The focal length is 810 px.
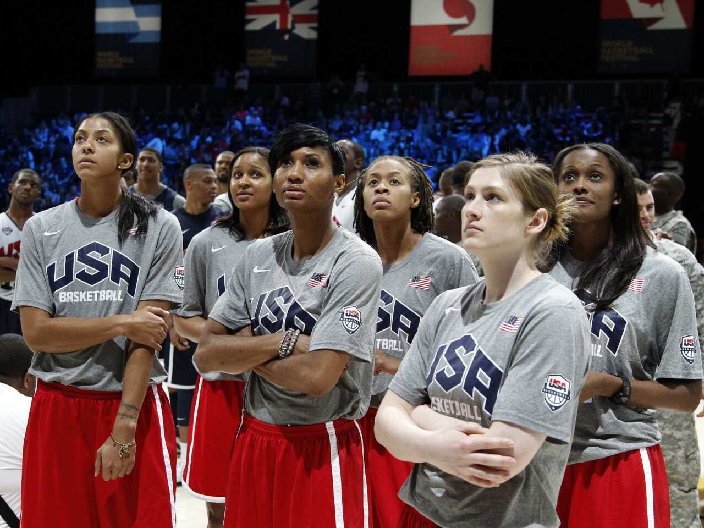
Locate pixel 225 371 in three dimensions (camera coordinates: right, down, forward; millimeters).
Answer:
(-392, 334, 2533)

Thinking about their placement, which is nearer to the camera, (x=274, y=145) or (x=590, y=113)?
(x=274, y=145)

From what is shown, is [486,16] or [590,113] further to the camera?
[486,16]

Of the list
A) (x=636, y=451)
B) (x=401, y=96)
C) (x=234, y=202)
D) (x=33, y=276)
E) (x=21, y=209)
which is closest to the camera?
(x=636, y=451)

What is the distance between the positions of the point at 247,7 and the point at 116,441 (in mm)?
19811

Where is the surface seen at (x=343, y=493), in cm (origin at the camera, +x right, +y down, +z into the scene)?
(-3, 71, 253)

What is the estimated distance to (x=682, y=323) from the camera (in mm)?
2374

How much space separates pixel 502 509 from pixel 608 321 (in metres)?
0.79

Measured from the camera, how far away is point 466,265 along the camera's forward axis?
327 cm

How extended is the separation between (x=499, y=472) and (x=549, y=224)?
2.15 feet

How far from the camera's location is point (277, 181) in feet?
8.74

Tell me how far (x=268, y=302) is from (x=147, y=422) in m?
0.71

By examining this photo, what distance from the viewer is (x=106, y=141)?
2.98 m

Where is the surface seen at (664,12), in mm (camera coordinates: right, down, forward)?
(6423, -5157, 16730)

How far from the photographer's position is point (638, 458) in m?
2.36

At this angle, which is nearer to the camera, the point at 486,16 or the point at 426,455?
the point at 426,455

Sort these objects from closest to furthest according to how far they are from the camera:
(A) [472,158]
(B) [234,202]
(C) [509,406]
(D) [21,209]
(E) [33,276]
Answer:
1. (C) [509,406]
2. (E) [33,276]
3. (B) [234,202]
4. (D) [21,209]
5. (A) [472,158]

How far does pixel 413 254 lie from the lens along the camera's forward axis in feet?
10.8

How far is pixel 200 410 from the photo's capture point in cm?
365

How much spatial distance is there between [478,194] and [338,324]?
2.11ft

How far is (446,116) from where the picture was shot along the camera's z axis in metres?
16.7

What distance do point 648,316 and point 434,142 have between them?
13.9 metres

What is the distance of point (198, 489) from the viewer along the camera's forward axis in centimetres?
362
